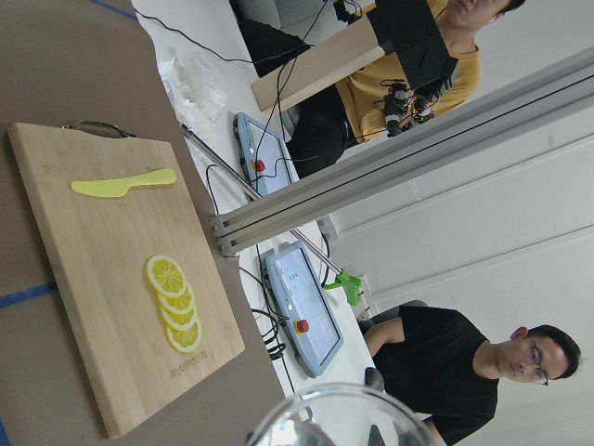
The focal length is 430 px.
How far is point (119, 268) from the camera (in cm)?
48.1
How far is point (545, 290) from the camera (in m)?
2.256
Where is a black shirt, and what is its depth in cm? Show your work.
Position in the image: (428, 372)
Opposite edges: (405, 336), (494, 414)
Size in the image = sqrt((494 - 405)^2 + (414 - 336)^2) = 118 px
True size: about 41.9 cm
Depth = focal length * true size / size in the image = 430 * 41.9 / 118 = 152.7 cm
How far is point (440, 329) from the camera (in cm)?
161.8
